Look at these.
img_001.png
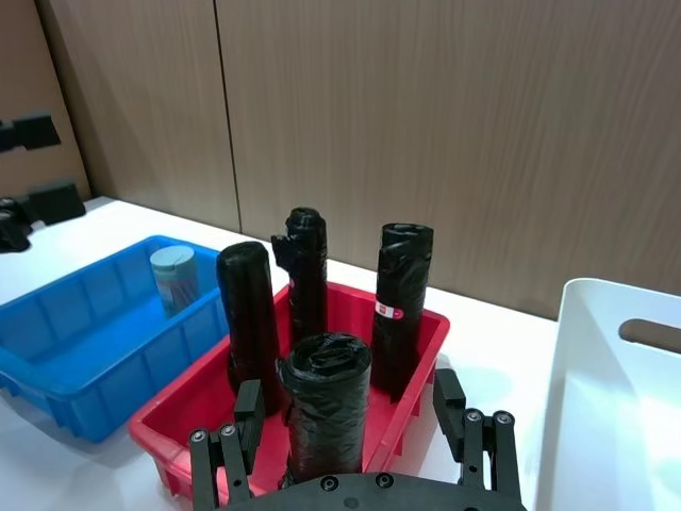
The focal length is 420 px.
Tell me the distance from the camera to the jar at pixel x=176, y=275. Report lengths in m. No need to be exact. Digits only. 0.47
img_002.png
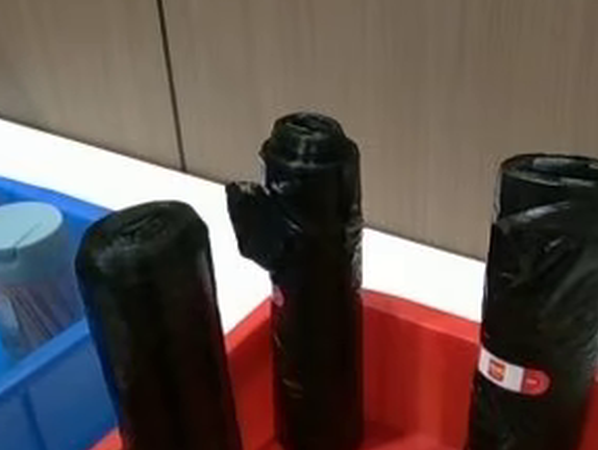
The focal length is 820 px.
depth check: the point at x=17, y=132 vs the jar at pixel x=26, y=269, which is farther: point at x=17, y=132
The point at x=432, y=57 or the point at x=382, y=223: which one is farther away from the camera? point at x=382, y=223
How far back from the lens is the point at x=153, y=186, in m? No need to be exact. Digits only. 0.65
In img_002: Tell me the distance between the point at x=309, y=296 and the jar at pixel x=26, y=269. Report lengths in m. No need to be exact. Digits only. 0.16
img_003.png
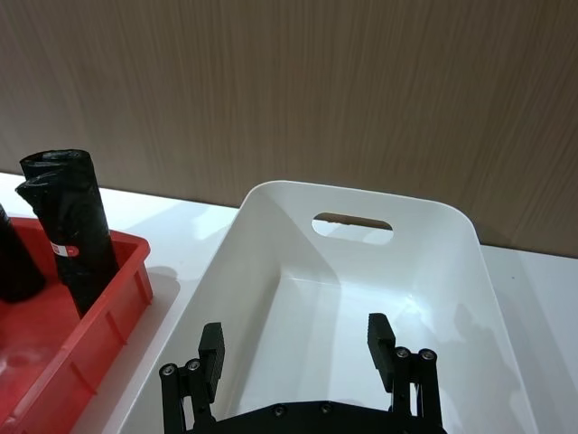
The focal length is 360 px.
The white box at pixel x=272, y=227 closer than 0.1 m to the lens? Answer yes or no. no
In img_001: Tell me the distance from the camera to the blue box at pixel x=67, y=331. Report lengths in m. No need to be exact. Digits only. 0.47
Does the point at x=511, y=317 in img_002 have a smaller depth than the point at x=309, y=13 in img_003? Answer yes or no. yes
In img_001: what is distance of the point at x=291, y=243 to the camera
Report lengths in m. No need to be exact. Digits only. 0.40
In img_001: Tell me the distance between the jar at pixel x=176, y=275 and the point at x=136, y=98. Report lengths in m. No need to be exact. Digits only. 0.41
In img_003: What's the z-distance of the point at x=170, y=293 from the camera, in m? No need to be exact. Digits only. 0.38
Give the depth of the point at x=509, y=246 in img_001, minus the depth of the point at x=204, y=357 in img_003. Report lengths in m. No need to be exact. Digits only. 0.37
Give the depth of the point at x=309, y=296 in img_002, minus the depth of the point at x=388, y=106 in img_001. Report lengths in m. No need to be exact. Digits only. -0.18
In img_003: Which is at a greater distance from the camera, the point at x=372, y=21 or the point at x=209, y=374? point at x=372, y=21
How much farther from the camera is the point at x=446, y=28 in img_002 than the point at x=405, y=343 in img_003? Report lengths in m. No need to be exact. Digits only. 0.15
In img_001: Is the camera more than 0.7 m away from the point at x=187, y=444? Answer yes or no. no
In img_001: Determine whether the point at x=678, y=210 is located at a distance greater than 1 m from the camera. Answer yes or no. no
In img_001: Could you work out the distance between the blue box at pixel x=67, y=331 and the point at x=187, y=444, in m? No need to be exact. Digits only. 0.23
